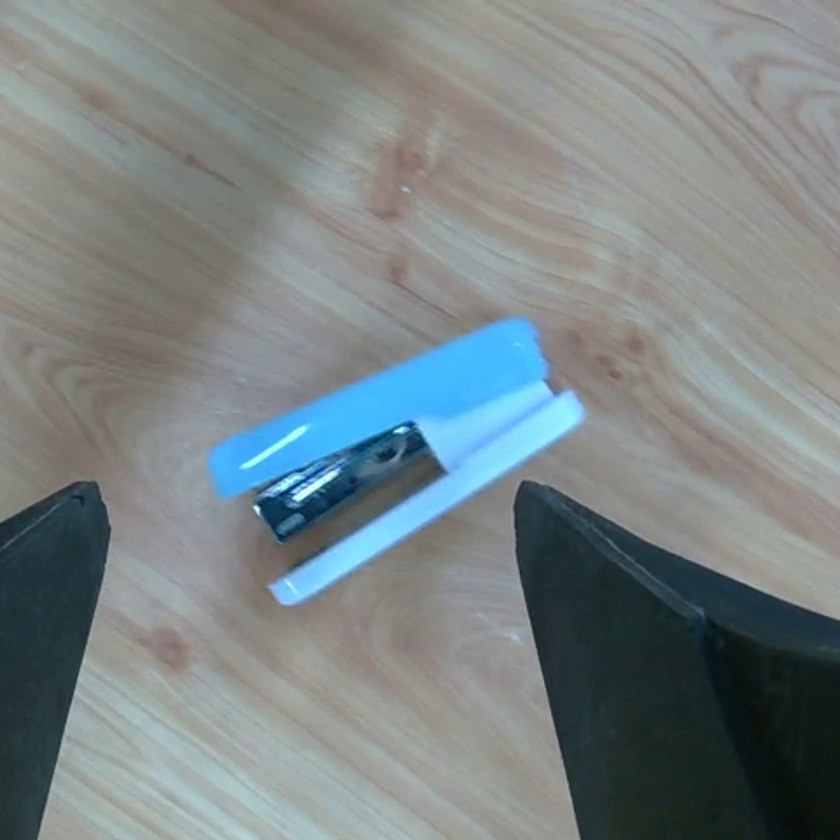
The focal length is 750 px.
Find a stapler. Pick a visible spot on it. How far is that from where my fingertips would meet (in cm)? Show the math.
Where the fingertips would meet: at (280, 507), depth ~ 14.9 cm
Stapler: at (459, 410), depth ~ 21.1 cm
Ahead = object depth - fingertip depth = 21.1 - 14.9 = 6.2 cm
Right of the fingertips ~ 4.8 cm
Down from the fingertips ~ -2.0 cm
Distance = sqrt(ahead**2 + right**2 + down**2) = sqrt(6.2**2 + 4.8**2 + (-2.0)**2) = 8.1 cm
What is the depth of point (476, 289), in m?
0.239
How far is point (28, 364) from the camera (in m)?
0.246
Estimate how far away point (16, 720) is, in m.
0.105
